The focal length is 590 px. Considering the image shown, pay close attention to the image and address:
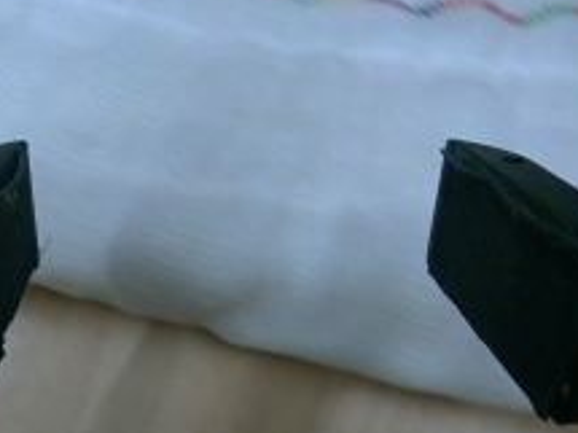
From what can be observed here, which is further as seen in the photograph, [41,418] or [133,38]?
[133,38]

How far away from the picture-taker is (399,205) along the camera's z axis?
149 millimetres

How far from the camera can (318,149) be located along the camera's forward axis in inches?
6.00

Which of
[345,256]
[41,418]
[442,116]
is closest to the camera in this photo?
[41,418]

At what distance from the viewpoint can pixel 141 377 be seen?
125mm

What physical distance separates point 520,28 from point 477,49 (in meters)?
0.017

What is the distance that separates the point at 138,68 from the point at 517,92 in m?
0.104

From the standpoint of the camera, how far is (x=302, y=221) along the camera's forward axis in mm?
144

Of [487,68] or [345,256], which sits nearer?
[345,256]

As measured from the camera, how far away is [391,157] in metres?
0.154

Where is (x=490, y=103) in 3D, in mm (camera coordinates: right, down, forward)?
(53, -31, 166)

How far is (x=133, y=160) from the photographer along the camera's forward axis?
14.6cm

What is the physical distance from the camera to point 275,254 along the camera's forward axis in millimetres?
139

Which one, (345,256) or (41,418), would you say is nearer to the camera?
(41,418)

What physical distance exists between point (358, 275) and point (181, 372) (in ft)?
0.152

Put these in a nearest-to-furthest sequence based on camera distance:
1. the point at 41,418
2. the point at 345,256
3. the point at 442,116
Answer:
the point at 41,418, the point at 345,256, the point at 442,116

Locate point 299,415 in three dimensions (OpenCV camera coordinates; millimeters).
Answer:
(2, 42, 126)

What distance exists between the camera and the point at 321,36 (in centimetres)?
16.9

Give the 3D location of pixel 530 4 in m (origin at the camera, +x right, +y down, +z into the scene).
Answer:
(0.071, -0.063, 0.184)

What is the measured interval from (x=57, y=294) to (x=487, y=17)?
0.144 meters

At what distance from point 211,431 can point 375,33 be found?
0.117 meters

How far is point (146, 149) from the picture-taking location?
5.79 inches

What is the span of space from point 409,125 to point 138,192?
7.3cm
